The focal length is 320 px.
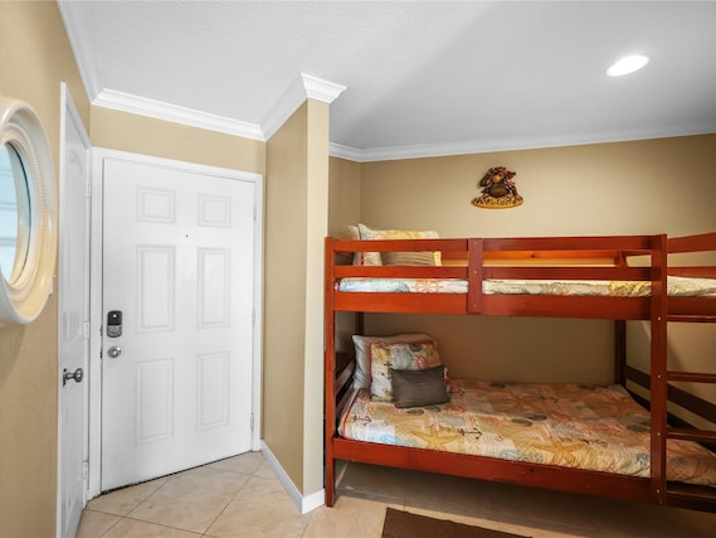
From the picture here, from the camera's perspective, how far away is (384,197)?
3.00 metres

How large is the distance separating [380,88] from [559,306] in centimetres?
159

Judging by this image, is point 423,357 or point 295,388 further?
point 423,357

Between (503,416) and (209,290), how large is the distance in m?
2.09

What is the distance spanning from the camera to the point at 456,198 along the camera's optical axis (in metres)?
2.90

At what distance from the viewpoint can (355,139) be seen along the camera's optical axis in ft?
8.91

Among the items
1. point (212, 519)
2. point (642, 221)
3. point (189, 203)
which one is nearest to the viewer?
point (212, 519)

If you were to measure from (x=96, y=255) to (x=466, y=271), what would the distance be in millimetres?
2113

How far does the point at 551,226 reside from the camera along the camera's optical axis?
109 inches

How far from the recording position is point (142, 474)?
199 centimetres

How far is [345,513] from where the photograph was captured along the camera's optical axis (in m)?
1.83

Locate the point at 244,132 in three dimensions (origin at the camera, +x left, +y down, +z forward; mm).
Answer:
(834, -994, 2334)

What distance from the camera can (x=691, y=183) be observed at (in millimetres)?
2590

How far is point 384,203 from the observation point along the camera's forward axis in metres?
3.00

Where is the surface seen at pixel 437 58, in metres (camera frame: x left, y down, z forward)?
(-0.41, -1.10, 1.72)

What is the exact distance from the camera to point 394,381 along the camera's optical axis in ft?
7.24

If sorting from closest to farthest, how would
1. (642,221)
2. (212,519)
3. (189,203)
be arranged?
1. (212,519)
2. (189,203)
3. (642,221)

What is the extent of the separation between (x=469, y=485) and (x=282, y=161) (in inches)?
96.0

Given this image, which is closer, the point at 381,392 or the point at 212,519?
the point at 212,519

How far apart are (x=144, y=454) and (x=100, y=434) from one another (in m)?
0.29

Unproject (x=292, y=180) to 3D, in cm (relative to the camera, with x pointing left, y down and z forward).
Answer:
(42, -56, 203)

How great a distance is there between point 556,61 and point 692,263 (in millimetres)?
1932

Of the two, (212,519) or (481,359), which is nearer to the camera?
(212,519)
